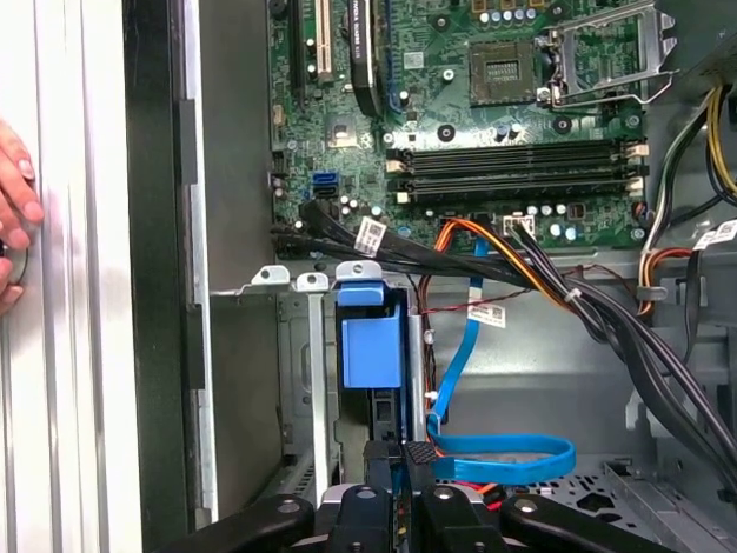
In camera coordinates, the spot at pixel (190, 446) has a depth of 6.7 inches.
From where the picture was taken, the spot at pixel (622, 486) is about 10.8 inches away.
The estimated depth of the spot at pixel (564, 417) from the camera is 12.6 inches.
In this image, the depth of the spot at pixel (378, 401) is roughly 7.1 inches.
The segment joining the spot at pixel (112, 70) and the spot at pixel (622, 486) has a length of 18.3 inches.
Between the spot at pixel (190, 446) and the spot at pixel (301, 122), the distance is 9.1 inches.
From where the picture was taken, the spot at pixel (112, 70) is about 14.4 inches away.
